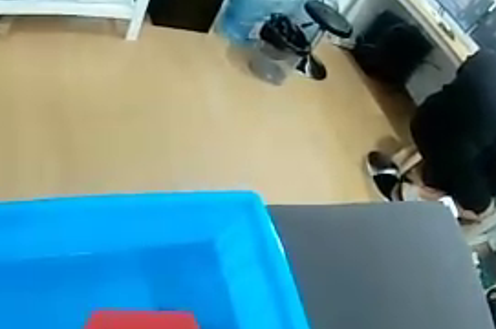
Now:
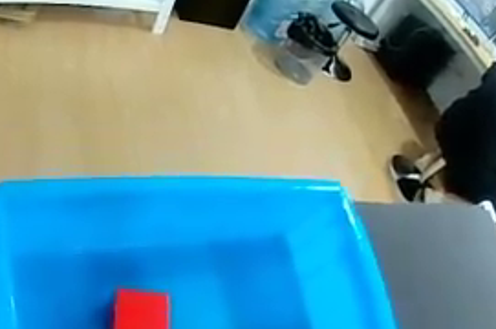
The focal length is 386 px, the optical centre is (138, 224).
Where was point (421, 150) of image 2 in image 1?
[399, 145]
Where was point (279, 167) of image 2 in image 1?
[252, 168]
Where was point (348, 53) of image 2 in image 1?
[323, 52]
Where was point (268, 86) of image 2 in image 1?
[241, 88]
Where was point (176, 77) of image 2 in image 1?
[149, 83]
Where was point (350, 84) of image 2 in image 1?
[325, 83]
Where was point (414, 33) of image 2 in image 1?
[390, 30]
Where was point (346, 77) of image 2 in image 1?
[321, 76]
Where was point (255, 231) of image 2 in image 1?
[182, 240]
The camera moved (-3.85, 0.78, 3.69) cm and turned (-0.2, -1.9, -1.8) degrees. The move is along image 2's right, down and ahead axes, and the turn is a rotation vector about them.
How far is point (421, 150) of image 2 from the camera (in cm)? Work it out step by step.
Same point in image 1: (399, 145)
Lens distortion: too large to triangulate
Estimated depth ≈ 184.3 cm
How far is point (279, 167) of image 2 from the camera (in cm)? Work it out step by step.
Same point in image 1: (252, 168)
Lens distortion: too large to triangulate
Estimated depth ≈ 138.8 cm
